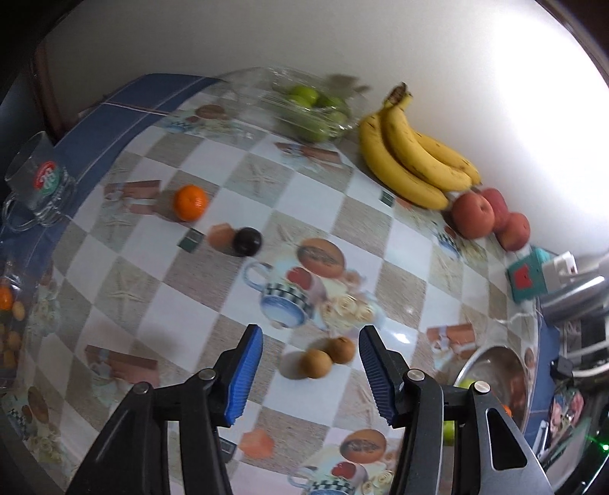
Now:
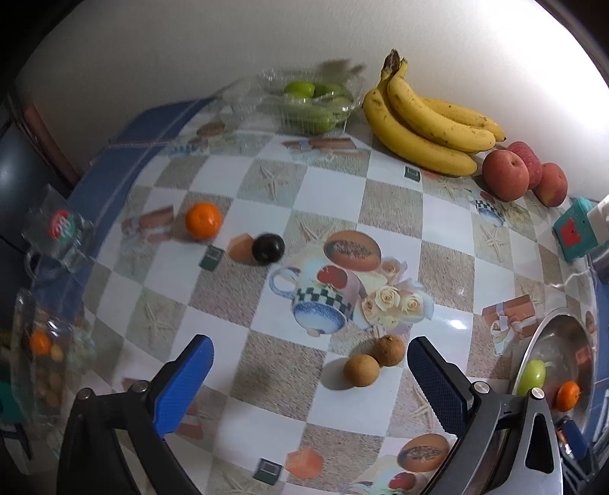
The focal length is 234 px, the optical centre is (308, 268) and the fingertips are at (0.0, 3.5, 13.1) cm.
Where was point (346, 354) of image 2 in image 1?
[303, 348]
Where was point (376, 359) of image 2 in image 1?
[329, 356]
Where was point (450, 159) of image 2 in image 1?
[424, 192]
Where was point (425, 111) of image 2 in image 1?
[414, 146]
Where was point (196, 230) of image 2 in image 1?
[182, 211]
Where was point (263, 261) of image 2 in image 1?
[241, 253]
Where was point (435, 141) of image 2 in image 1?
[415, 174]
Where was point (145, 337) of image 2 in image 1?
[114, 307]
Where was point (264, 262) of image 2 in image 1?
[241, 253]
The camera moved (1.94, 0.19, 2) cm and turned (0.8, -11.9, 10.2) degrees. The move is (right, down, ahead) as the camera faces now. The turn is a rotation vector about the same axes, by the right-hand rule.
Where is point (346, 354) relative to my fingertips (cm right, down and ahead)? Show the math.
Same point in image 1: (303, 348)
Lens distortion: too large to triangulate
Depth ≈ 17.6 cm
Right of the camera ≈ 3.0 cm
Down from the camera ≈ 6.8 cm
From the fingertips = (right, down, depth) - fingertips = (3.0, 6.8, 17.6) - (0.0, 3.5, 13.1) = (3.0, 3.3, 4.5) cm
Between the fingers? no
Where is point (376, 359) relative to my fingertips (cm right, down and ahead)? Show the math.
Same point in image 1: (329, 356)
Lens distortion: too large to triangulate
Depth ≈ 16.0 cm
Right of the camera ≈ 5.1 cm
Down from the camera ≈ 6.8 cm
From the fingertips = (right, down, depth) - fingertips = (5.1, 6.8, 16.0) - (0.0, 3.5, 13.1) = (5.1, 3.3, 2.9) cm
Between the fingers? no
